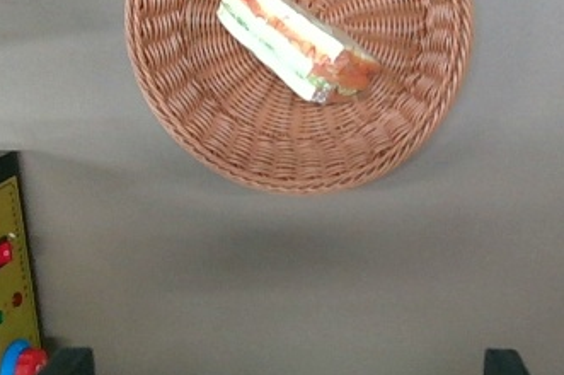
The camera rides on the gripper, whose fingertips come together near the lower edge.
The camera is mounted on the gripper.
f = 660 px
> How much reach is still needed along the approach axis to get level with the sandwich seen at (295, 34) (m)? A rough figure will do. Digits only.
0.37
